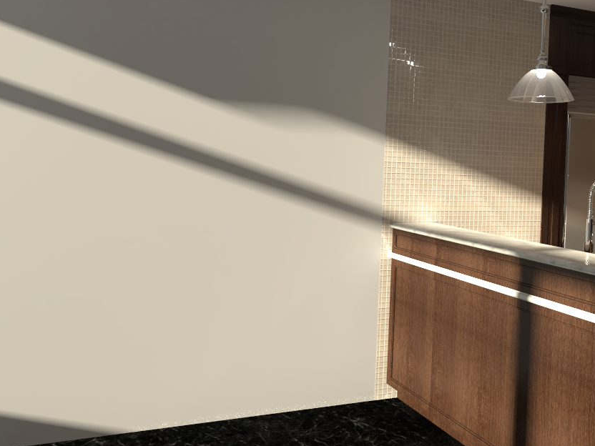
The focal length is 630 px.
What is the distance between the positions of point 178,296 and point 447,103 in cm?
202

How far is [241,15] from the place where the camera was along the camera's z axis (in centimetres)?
340

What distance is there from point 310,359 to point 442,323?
2.71 ft

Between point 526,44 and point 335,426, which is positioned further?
point 526,44

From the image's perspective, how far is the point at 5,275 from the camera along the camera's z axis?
313 cm

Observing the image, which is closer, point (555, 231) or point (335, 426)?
point (335, 426)

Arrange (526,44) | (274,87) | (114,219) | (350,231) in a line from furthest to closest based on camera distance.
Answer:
(526,44) > (350,231) > (274,87) > (114,219)

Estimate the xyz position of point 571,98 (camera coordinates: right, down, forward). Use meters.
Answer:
(1.32, -0.60, 2.97)

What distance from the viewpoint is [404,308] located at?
380cm

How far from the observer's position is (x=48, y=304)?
3.22 m

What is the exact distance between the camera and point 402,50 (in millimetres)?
3789

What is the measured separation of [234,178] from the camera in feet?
11.5

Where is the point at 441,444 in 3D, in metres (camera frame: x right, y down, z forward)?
(0.76, 1.15, 3.41)

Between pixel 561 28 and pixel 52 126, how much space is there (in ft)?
11.0

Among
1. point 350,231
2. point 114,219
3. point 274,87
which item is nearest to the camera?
point 114,219

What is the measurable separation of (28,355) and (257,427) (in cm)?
124

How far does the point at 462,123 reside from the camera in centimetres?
401

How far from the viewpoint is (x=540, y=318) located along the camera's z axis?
109 inches

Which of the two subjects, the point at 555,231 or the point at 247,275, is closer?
the point at 247,275

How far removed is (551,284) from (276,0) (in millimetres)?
2080

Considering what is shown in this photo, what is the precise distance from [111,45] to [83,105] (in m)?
0.34

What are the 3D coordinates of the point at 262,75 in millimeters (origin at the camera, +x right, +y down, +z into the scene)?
(-198, -825, 3482)

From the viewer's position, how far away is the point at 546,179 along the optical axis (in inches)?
169
